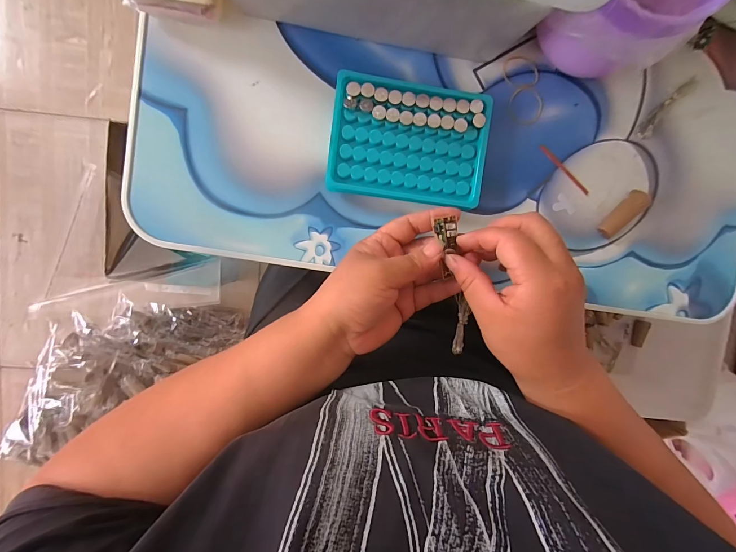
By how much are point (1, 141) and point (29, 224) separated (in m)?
0.194

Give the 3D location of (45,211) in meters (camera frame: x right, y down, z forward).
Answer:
(-0.760, -0.154, 0.756)

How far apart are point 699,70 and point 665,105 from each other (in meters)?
0.046

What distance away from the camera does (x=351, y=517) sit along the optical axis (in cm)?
15.4

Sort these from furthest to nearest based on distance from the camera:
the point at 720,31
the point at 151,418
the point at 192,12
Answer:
the point at 720,31 > the point at 192,12 > the point at 151,418

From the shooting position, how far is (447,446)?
0.618ft

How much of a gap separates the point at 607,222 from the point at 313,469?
0.328m

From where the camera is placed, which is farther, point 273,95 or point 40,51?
point 40,51

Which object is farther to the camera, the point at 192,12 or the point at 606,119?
the point at 606,119

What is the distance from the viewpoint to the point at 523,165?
296 millimetres

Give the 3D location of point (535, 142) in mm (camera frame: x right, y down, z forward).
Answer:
(155, -124, 296)

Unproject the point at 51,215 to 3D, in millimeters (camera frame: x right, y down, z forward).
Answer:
(-753, -145, 762)

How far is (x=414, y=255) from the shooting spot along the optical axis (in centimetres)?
24.5

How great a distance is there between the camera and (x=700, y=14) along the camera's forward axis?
0.701ft

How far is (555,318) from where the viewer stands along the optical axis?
198mm

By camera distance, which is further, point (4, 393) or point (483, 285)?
point (4, 393)

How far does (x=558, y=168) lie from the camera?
30.1cm

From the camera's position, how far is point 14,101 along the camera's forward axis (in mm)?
730

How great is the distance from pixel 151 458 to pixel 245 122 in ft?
0.852

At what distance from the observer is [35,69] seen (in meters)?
0.738

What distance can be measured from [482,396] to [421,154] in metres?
0.201

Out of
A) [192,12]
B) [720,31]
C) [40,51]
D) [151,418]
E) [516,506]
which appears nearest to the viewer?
[516,506]

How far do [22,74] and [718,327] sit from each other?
145.7 cm
